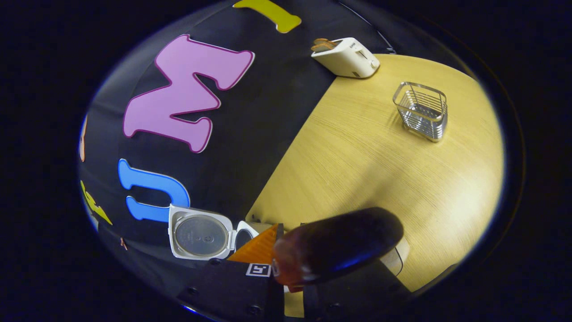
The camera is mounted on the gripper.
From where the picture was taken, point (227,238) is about 41.7 centimeters away.
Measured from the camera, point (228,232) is 42.6 centimeters away.
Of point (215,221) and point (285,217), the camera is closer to point (215,221).
